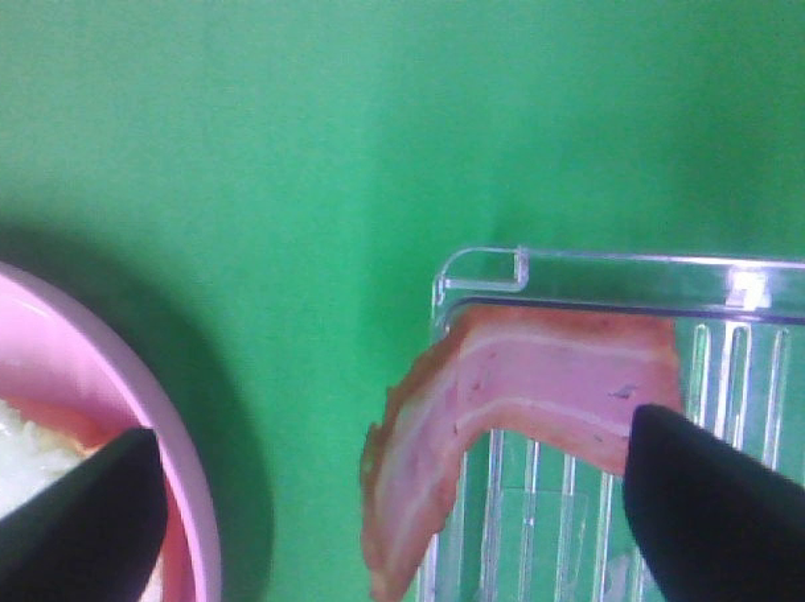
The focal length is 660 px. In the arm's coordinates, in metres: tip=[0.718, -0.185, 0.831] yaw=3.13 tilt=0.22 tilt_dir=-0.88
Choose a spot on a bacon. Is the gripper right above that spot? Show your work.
Bacon: at (541, 383)
Spot straight below the gripper: (383, 460)
Gap right in the picture ≈ 0.037 m
Gap up in the picture ≈ -0.007 m, after correcting for the viewing angle (in raw pixels, the point is above the landing spot)
Picture right, in the arm's axes = (cos(yaw), sin(yaw)) = (cos(3.13), sin(3.13)) = (-1.000, 0.012)
Picture up, in the arm's axes = (-sin(yaw), cos(yaw)) = (-0.012, -1.000)
Move = gap right × picture right + gap up × picture up = 0.037 × (-1.000, 0.012) + (-0.007) × (-0.012, -1.000) = (-0.037, 0.007) m
New position = tip + move = (0.718, -0.185) + (-0.037, 0.007) = (0.681, -0.178) m
Length of the move = √((-0.037)² + 0.007²) = 0.038 m
Lined up (within 0.02 m)? 0.038 ≥ 0.02, so no
